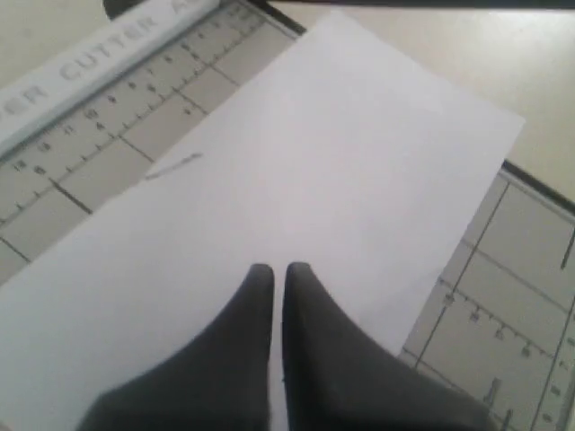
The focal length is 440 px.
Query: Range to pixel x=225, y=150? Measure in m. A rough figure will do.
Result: 0.17 m.
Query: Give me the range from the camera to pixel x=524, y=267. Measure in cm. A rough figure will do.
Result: The camera is 17 cm from pixel x=524, y=267.
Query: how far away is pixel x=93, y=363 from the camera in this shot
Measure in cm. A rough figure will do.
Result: That's 13 cm.
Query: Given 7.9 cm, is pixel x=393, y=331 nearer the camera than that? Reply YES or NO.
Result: NO
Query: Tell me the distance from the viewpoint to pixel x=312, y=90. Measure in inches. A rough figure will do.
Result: Estimated at 8 in.
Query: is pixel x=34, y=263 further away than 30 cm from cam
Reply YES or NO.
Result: NO
